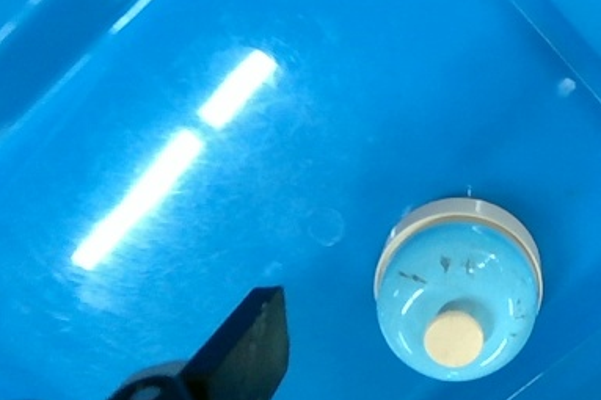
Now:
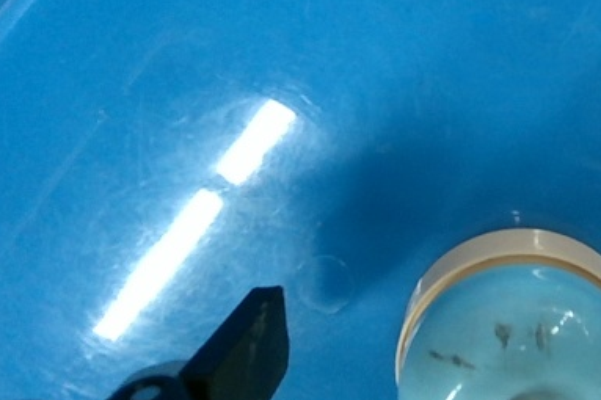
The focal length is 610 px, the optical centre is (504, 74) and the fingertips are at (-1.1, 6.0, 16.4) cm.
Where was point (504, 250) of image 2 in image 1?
[453, 211]
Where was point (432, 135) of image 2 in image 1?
[406, 133]
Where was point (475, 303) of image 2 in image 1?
[430, 243]
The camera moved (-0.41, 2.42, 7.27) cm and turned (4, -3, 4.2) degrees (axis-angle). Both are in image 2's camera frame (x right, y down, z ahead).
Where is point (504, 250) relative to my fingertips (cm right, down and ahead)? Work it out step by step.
In image 1: (453, 211)
Lens distortion: small
Corrected for the turn = (453, 211) rotated by (-4, 3, -4.2) degrees = (496, 258)
Disparity in x = 496 - 504 = -8 px, too small to triangulate
Estimated depth ≈ 15.0 cm
Right of the camera = (x - centre x) · depth / focal length = (504 - 504) · 15.0 / 610 = 0.0 cm
Down from the camera = (y - centre y) · depth / focal length = (250 - 74) · 15.0 / 610 = 4.3 cm
Offset = (right, down, depth) - fingertips = (0.0, 4.3, 15.0) - (-1.1, 6.0, 16.4) = (1.1, -1.7, -1.4) cm
If I closed now, would that point be between the fingertips? maybe
